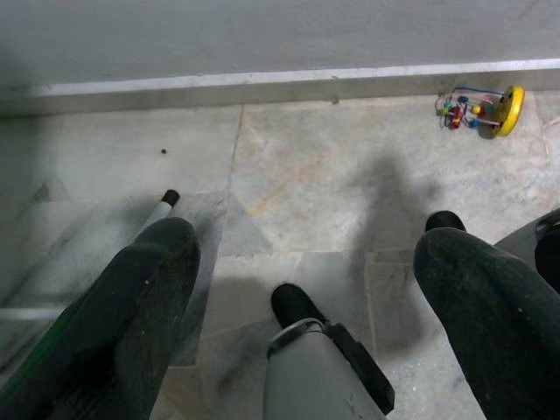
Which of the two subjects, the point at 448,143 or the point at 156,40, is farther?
the point at 448,143

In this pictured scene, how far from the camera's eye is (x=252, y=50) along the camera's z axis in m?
0.53

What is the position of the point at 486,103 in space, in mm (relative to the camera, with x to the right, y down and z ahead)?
(371, -196, 653)

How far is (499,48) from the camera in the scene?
1.796ft

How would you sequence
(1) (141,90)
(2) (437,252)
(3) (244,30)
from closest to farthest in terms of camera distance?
(2) (437,252)
(3) (244,30)
(1) (141,90)

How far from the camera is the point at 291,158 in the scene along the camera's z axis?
0.68 m

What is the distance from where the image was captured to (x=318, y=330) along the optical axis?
32.2cm

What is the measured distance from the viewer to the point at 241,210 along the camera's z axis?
0.67m

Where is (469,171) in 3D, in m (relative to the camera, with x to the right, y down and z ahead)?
(0.343, -0.071, 0.660)

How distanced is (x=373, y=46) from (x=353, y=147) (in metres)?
0.19

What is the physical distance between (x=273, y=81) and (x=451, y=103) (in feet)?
1.10

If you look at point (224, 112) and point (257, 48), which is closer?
point (257, 48)

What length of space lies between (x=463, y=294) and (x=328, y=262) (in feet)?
1.90

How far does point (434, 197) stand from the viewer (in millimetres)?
657

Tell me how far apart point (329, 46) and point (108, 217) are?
0.51m

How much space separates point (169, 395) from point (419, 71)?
713 mm

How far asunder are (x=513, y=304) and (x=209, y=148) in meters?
0.66

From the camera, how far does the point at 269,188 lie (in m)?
0.67

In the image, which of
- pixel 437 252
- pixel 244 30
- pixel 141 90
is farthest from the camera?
pixel 141 90

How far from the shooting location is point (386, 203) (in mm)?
660

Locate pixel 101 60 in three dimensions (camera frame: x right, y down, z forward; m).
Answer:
(-0.284, -0.229, 0.540)

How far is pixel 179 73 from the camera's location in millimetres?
587

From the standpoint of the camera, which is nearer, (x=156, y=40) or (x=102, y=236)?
(x=156, y=40)
